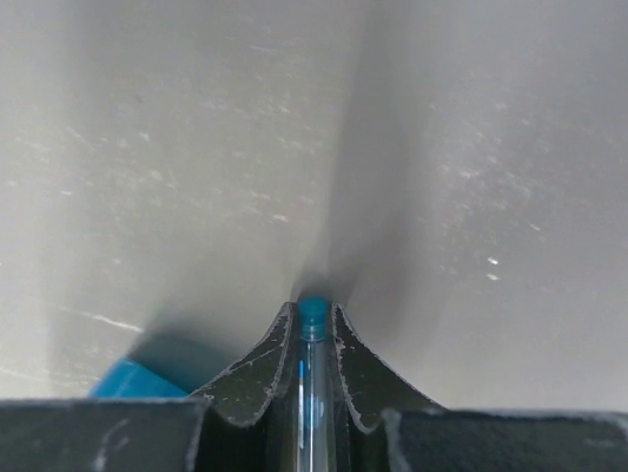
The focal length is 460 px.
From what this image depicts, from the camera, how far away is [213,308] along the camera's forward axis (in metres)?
0.159

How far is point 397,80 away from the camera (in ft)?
0.397

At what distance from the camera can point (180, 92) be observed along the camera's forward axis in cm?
13.1

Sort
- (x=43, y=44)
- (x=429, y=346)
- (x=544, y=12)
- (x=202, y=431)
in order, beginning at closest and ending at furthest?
(x=202, y=431)
(x=544, y=12)
(x=43, y=44)
(x=429, y=346)

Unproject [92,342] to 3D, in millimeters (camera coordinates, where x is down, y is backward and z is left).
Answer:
(40, -174, 83)

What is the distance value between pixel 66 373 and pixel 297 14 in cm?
15.9

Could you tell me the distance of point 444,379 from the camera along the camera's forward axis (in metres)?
0.156

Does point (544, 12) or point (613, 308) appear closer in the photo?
point (544, 12)

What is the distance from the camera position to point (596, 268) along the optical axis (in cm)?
13.2

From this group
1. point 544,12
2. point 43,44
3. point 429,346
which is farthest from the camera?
point 429,346

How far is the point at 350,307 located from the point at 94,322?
0.095 meters

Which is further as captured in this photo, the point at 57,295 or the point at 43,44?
the point at 57,295

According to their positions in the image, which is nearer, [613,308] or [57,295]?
[613,308]

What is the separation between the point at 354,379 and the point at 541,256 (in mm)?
80

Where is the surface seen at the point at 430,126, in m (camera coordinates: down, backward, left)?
(-0.029, -0.124, -0.031)

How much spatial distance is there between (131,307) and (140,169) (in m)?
0.052

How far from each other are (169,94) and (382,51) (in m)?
0.060

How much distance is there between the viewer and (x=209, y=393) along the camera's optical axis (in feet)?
0.260

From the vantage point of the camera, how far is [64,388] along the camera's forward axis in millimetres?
186

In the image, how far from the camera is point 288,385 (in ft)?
0.282

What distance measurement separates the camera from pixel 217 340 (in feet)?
0.538

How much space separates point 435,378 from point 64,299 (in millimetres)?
135

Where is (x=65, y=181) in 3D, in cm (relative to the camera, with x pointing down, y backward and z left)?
(-1.7, -14.8, 7.9)
